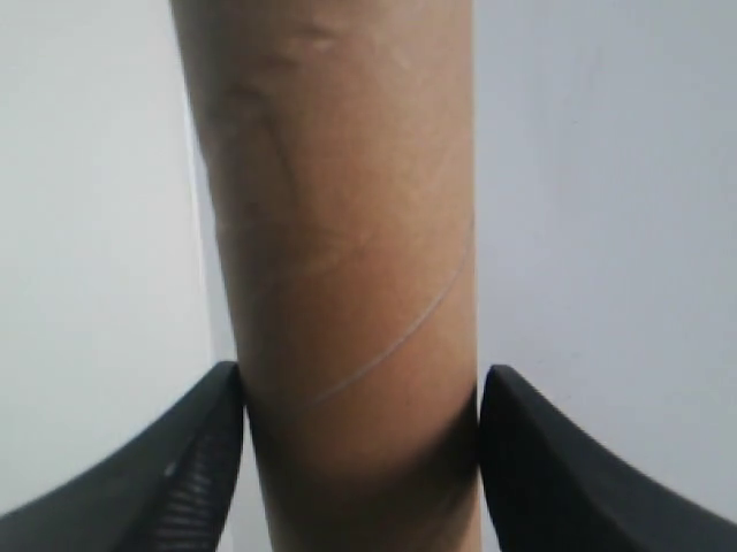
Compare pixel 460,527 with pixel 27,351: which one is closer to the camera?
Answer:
pixel 460,527
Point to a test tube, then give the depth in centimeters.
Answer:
not visible
